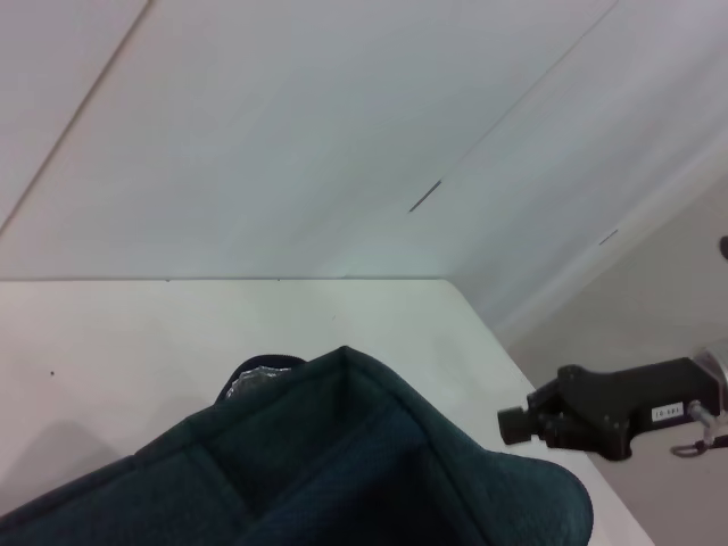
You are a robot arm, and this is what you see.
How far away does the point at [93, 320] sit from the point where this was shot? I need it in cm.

45.2 cm

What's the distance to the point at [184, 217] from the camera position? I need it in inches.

18.5 in

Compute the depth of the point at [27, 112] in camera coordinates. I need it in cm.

33.0 cm

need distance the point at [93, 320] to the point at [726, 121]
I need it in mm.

995 mm

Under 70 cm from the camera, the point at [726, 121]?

no

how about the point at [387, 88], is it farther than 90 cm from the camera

no

